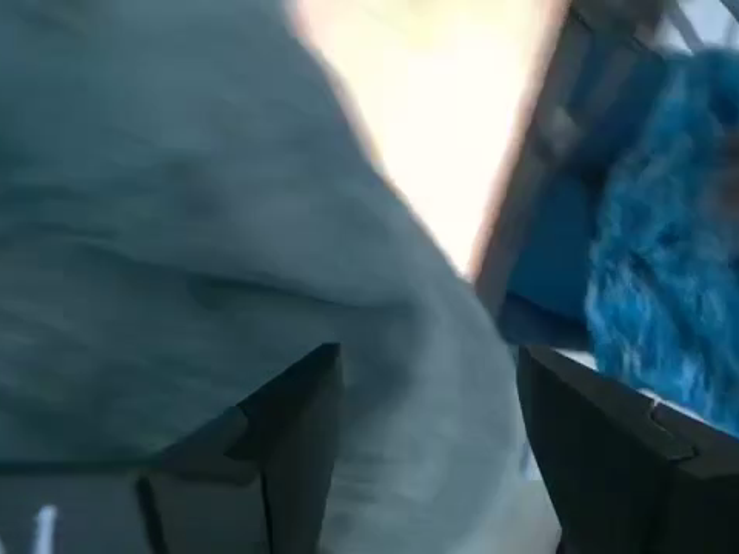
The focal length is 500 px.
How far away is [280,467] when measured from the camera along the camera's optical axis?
0.066 m

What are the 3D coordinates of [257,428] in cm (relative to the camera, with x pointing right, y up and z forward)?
(-1.5, -2.1, 6.9)

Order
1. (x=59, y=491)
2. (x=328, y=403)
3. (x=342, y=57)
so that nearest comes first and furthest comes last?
1. (x=59, y=491)
2. (x=328, y=403)
3. (x=342, y=57)

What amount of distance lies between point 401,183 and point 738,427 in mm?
469

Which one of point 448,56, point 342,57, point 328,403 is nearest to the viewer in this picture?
point 328,403

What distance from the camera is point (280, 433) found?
0.222 ft

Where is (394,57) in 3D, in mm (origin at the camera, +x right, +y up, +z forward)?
(9, 79, 179)

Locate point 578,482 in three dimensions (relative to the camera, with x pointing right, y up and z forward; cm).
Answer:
(3.3, -3.3, 7.7)

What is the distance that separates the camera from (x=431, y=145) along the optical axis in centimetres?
19.6

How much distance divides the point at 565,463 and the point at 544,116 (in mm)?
184

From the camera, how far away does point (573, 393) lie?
0.254 feet

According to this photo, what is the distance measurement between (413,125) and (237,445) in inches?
5.97

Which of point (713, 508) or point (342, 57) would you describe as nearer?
point (713, 508)

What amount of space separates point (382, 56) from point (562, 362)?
0.131 m

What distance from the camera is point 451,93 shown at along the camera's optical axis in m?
0.196

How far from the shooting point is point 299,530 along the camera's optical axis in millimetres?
74

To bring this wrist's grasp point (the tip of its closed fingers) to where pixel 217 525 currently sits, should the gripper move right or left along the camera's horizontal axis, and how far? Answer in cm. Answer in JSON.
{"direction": "left", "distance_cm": 2.9}

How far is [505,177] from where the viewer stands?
0.221 meters

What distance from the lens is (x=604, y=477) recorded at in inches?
2.75

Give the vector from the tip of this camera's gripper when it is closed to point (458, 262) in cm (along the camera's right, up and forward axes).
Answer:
(2.4, 2.7, 10.6)

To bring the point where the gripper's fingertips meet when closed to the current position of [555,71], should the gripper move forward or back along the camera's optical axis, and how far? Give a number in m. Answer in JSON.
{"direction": "forward", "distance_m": 0.115}

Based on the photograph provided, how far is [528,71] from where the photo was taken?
21.6 cm

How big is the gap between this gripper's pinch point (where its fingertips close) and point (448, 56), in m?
0.135

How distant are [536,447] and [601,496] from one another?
0.076 feet

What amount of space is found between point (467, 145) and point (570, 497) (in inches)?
6.09

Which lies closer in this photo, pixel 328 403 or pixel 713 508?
pixel 713 508

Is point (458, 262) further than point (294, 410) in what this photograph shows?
Yes
